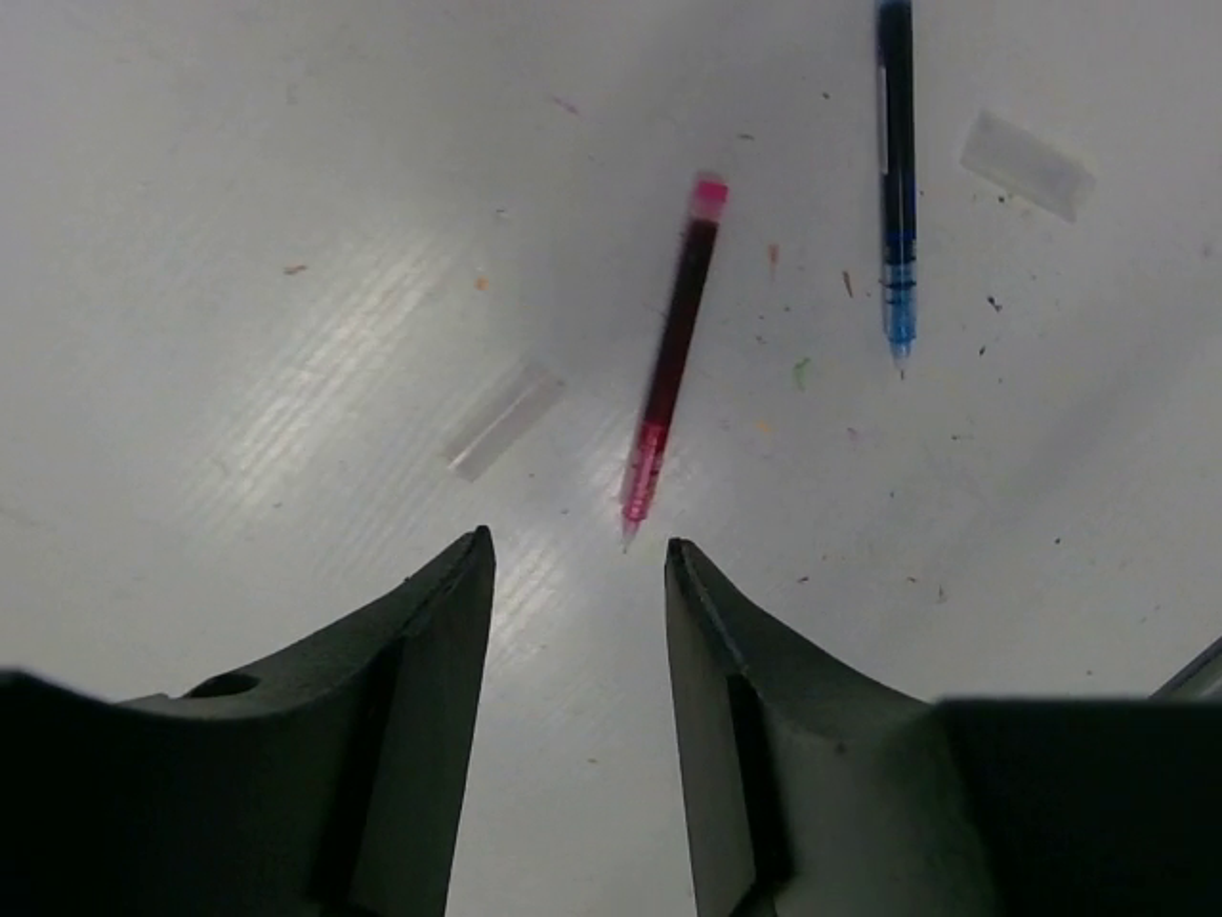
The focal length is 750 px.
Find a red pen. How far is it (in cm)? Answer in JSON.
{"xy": [711, 191], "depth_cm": 22.9}
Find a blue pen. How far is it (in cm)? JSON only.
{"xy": [898, 132], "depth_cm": 22.5}
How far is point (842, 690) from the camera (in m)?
0.077
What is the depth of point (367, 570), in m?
0.259
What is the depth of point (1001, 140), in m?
0.233
